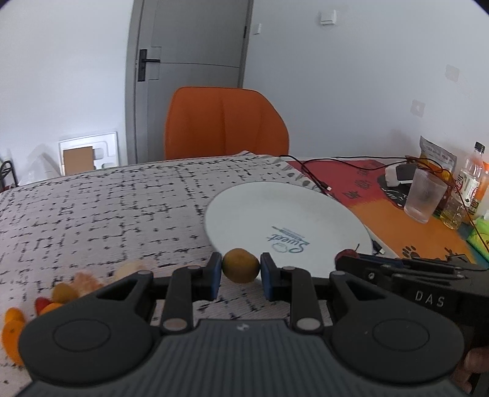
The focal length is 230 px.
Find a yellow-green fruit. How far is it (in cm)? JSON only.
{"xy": [240, 265], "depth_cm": 13.3}
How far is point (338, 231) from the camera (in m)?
0.29
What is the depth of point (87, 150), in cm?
128.3
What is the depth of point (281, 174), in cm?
46.4
